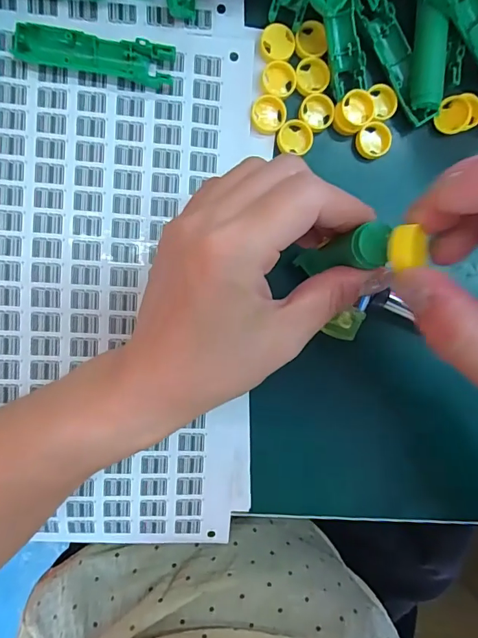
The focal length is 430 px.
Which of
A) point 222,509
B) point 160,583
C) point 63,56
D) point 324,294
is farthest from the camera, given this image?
point 160,583

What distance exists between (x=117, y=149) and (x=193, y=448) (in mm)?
170

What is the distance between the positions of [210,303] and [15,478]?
0.357 ft

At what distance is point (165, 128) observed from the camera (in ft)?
0.758

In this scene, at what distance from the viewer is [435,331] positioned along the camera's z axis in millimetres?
145

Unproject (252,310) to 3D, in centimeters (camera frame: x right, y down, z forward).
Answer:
(0.5, -0.3, 15.9)

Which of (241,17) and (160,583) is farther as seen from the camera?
(160,583)

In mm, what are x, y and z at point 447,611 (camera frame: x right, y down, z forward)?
(389, 546, 794)

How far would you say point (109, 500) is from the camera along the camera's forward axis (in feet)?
0.785

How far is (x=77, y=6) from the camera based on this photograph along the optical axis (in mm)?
223

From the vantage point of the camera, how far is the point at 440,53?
0.233m

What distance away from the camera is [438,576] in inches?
16.30

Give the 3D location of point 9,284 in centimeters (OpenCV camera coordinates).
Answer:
(-12.1, -1.8, 22.3)

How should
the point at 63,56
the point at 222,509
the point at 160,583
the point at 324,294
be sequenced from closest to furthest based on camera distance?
the point at 324,294
the point at 63,56
the point at 222,509
the point at 160,583

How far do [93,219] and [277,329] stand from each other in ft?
0.403

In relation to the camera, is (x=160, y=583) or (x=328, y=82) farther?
(x=160, y=583)

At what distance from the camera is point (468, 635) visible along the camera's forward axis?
761 millimetres

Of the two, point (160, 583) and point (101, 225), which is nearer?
point (101, 225)

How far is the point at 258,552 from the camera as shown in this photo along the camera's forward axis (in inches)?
13.25

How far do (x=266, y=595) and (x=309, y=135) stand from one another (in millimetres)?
316

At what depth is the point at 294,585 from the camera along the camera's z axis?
32.2cm

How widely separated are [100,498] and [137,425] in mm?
94

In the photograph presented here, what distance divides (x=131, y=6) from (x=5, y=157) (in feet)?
0.343
